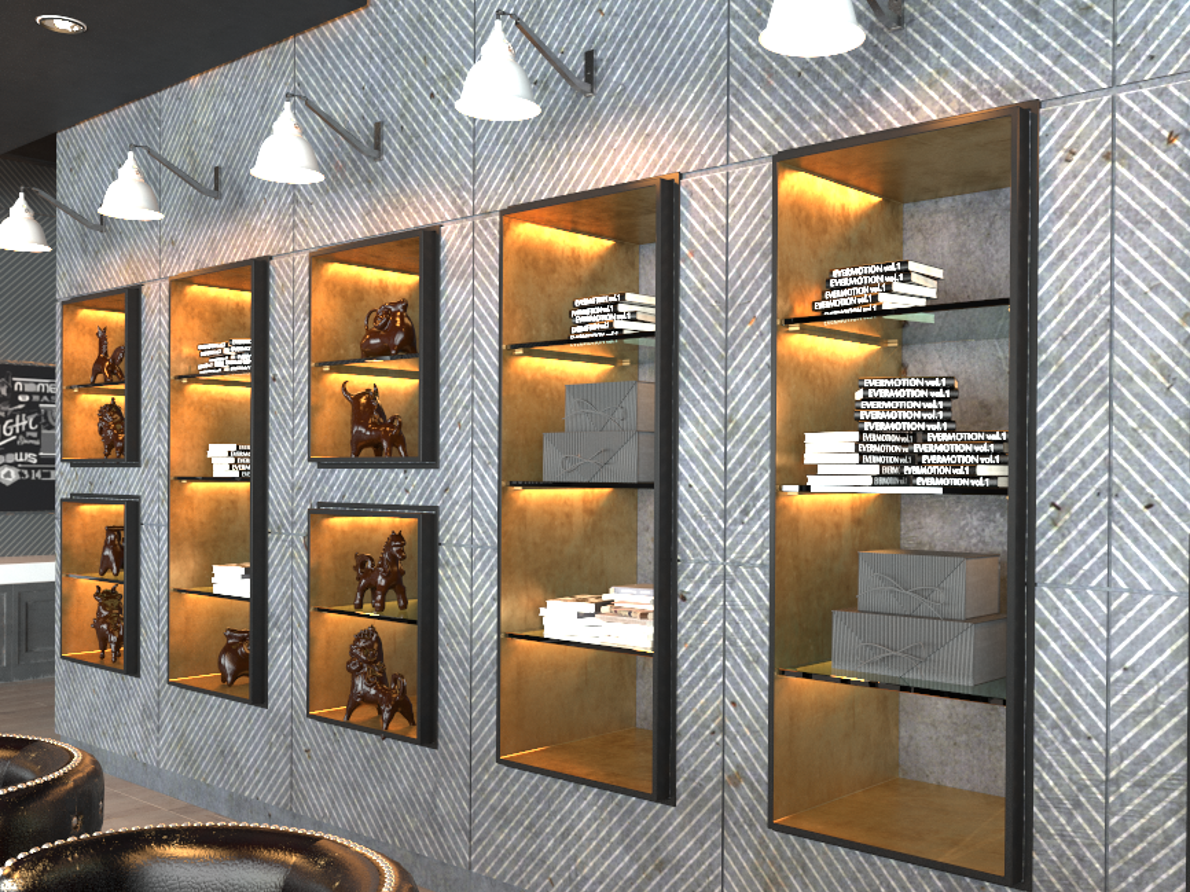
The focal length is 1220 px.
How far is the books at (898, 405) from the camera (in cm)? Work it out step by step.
Edges: (854, 405), (952, 405)
Actual size ~ 25.9 cm
Apparent size = 952 - 854 = 98 px
Distance from the camera = focal length * actual size / apparent size = 1220 * 25.9 / 98 = 322.4 cm
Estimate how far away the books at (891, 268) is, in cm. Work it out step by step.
Edges: (832, 270), (943, 272)
Actual size ~ 30.3 cm
Apparent size = sqrt((943 - 832)**2 + (272 - 270)**2) = 111 px
Distance from the camera = focal length * actual size / apparent size = 1220 * 30.3 / 111 = 333.0 cm
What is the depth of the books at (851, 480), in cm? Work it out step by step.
Edges: (807, 481), (907, 481)
Actual size ~ 27.0 cm
Apparent size = 907 - 807 = 100 px
Distance from the camera = focal length * actual size / apparent size = 1220 * 27.0 / 100 = 329.4 cm
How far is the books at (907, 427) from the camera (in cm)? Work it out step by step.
Edges: (858, 426), (956, 426)
Actual size ~ 25.8 cm
Apparent size = 956 - 858 = 98 px
Distance from the camera = focal length * actual size / apparent size = 1220 * 25.8 / 98 = 321.2 cm
